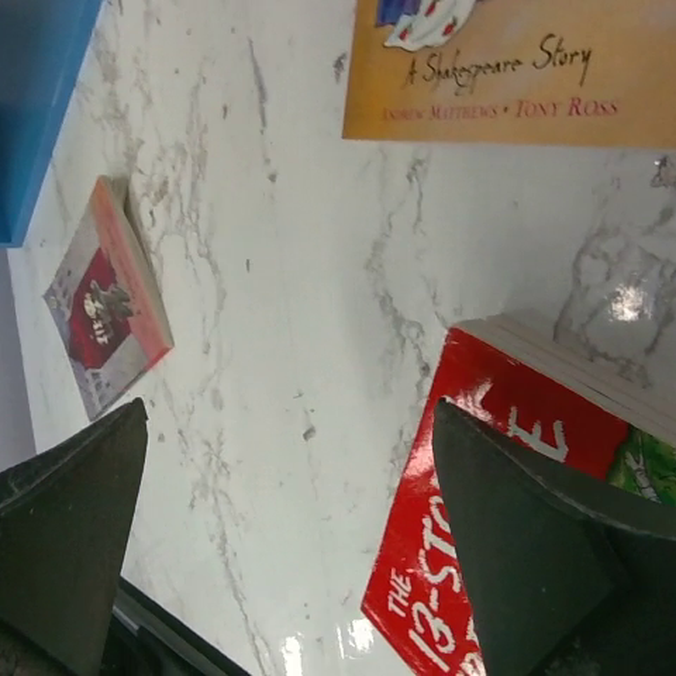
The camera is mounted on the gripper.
### If the photo were flipped vertically, which side would the cover near x=103, y=299 be on, left or right?
left

### If this photo were printed and then turned round through a full circle, which side would the cover near x=103, y=299 be on, left or right?
left

